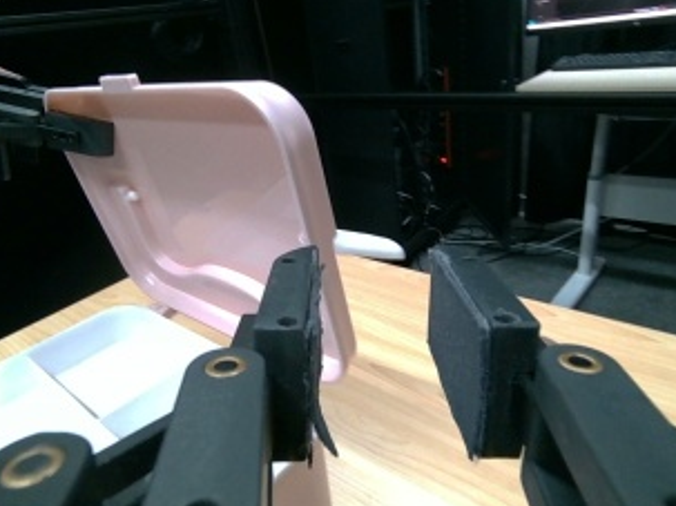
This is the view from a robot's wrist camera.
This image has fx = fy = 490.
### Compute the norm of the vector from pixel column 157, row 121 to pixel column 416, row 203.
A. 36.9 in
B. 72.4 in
B.

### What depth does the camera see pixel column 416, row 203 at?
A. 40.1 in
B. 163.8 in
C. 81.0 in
C.

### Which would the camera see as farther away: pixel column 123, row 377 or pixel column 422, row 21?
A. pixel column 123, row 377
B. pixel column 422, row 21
B.

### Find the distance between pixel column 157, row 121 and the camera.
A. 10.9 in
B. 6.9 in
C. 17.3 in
A.

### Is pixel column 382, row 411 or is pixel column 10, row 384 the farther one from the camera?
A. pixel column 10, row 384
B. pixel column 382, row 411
B.

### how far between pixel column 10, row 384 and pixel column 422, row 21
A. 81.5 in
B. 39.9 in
A.

